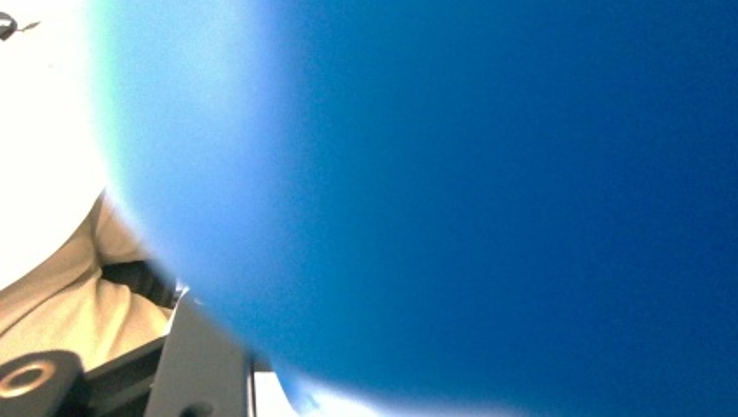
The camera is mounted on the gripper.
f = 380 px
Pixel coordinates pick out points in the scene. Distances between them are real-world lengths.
distance from the spot at pixel <103, 289> to the spot at pixel <112, 264>: 47 mm
distance from the spot at pixel <93, 185> to the spot at pixel <53, 292>: 91 mm
distance from the spot at pixel <115, 237> to the spot at pixel <60, 261>: 48 mm
measured depth of the spot at pixel <103, 289>: 323 mm
estimated depth of the spot at pixel <53, 292>: 295 mm
camera depth of the spot at pixel <37, 251>: 291 mm
estimated depth of the spot at pixel <112, 264>: 363 mm
the spot at pixel <60, 261> distance from viewpoint: 304 mm
